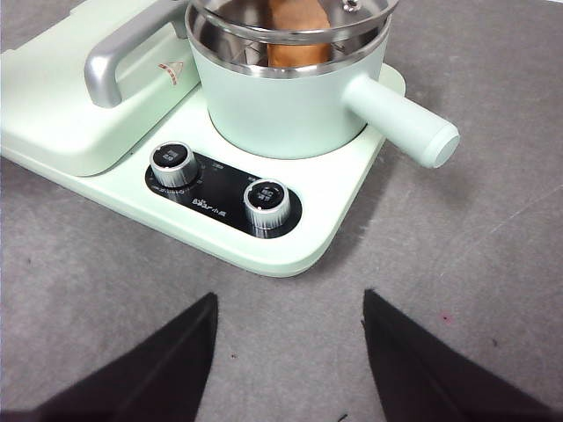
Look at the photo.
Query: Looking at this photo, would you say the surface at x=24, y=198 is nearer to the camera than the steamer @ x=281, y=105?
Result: no
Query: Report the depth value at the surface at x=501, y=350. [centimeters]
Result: 29 centimeters
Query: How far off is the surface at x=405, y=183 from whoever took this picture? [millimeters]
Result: 381 millimeters
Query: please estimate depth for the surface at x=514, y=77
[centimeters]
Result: 47 centimeters
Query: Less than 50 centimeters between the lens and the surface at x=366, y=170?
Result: yes
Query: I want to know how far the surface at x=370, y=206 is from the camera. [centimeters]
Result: 37 centimeters
